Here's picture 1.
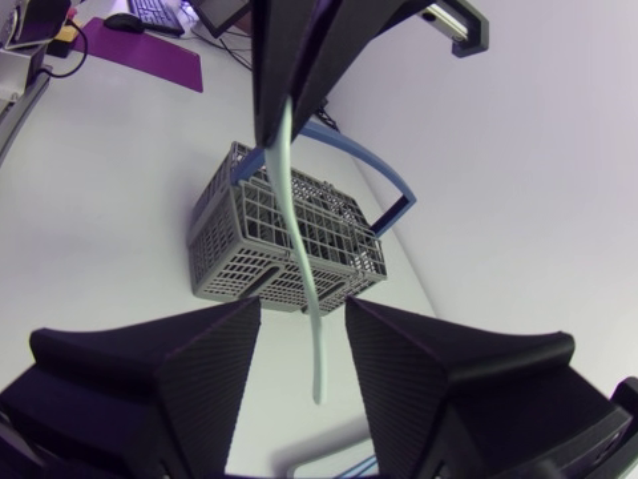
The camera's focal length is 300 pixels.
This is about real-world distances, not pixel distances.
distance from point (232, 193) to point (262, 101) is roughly 22 cm
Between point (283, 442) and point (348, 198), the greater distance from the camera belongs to point (348, 198).
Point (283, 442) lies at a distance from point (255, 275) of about 19 cm.
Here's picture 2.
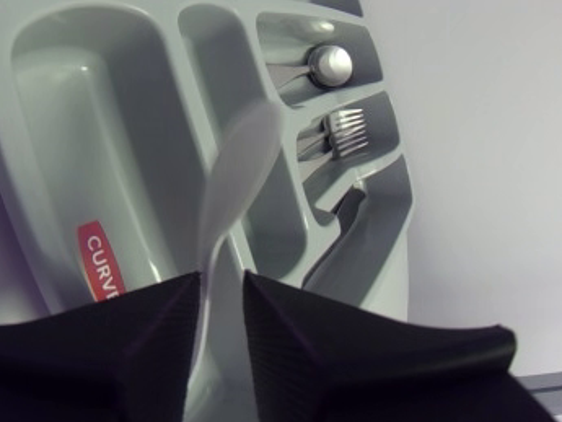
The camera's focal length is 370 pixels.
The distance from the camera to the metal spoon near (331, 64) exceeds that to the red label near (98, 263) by 19 cm.
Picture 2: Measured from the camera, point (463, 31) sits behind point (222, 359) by 31 cm.
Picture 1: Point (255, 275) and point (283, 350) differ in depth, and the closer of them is point (255, 275).
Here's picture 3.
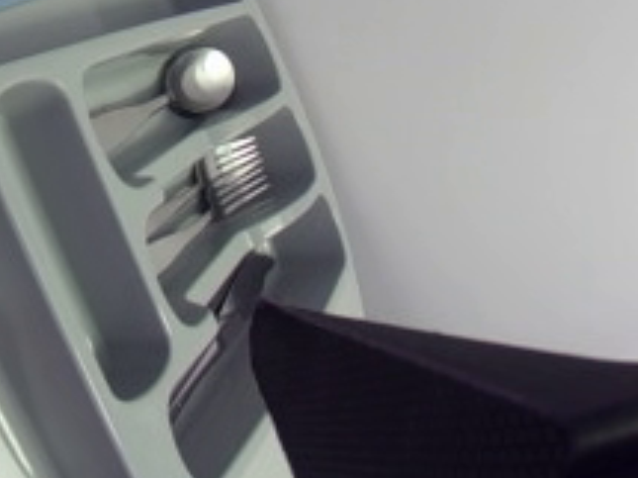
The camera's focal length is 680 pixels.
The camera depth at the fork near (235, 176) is 44 cm.
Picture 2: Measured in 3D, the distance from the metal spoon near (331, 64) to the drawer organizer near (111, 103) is 24 cm.
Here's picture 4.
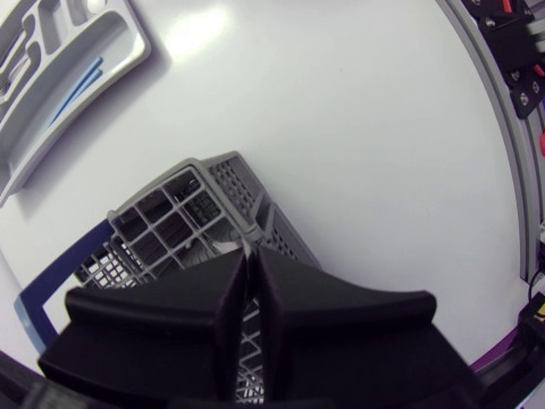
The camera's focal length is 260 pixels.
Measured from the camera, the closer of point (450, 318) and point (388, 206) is point (388, 206).
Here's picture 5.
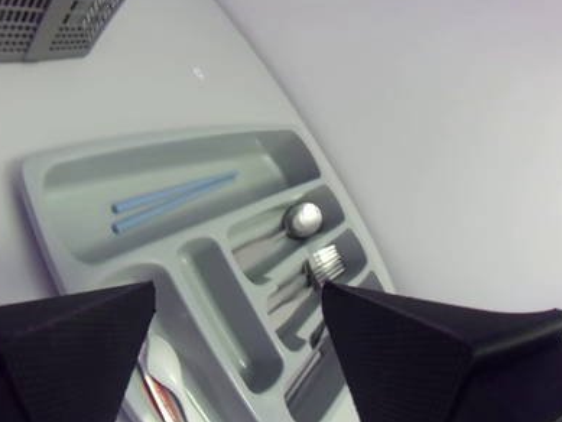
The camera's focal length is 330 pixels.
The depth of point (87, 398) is 6 cm.
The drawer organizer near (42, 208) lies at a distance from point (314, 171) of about 34 cm.
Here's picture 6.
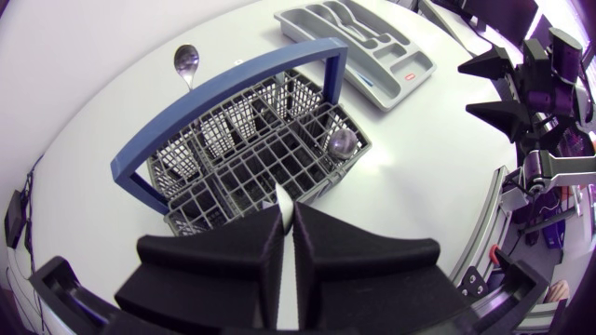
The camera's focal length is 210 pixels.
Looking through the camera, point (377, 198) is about 31 cm away.
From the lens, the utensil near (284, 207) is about 10 cm away.
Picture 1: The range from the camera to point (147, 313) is 26 cm.
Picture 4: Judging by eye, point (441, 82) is 21 cm from the camera.
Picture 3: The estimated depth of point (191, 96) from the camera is 41 cm.
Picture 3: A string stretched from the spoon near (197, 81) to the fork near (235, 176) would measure 7 cm.
